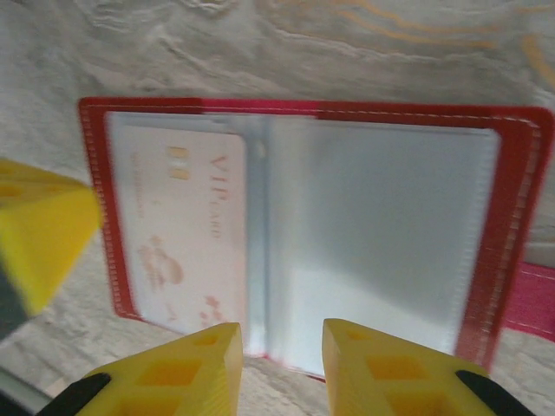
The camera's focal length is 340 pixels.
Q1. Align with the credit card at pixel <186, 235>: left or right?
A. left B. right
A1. A

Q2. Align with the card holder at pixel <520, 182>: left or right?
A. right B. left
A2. A

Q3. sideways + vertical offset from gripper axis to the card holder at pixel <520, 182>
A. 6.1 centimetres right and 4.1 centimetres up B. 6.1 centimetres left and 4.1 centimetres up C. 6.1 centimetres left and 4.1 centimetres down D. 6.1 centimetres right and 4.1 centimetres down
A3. A

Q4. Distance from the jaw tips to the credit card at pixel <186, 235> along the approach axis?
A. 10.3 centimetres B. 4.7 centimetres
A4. B

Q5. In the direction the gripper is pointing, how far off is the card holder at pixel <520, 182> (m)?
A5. 0.011 metres.

